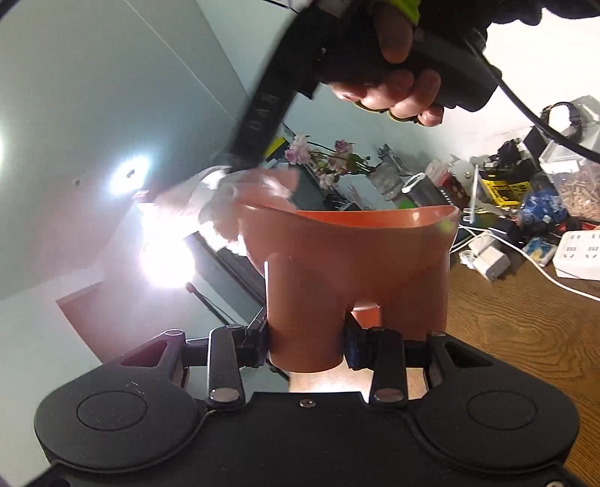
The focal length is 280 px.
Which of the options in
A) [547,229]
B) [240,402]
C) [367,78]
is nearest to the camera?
[240,402]

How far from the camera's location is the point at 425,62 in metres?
0.129

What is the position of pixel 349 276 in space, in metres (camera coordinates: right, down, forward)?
(0.016, 0.011, 0.105)

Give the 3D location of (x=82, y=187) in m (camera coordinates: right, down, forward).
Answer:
(-2.332, -0.625, 2.178)

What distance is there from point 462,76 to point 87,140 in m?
2.727

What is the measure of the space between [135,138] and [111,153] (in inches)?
11.85

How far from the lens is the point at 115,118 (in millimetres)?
1864

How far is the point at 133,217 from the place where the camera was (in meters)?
3.447

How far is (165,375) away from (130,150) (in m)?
3.198

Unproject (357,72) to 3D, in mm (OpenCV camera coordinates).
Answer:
(29, -100, 136)

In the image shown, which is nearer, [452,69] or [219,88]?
[452,69]

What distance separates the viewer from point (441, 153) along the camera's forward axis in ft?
2.805

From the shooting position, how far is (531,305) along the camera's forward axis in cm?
34.0

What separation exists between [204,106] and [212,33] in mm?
1129

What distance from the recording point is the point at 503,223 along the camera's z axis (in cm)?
47.3

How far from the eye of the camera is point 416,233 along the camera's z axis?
0.324 ft

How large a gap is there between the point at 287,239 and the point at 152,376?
0.065 meters

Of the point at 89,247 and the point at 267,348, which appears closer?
the point at 267,348

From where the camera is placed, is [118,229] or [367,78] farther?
[118,229]

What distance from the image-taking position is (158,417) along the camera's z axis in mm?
47

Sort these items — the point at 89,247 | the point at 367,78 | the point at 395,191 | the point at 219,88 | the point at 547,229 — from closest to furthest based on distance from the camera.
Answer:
the point at 367,78
the point at 547,229
the point at 395,191
the point at 219,88
the point at 89,247

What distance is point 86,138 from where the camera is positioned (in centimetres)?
172.5

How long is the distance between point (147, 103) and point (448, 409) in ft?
9.360
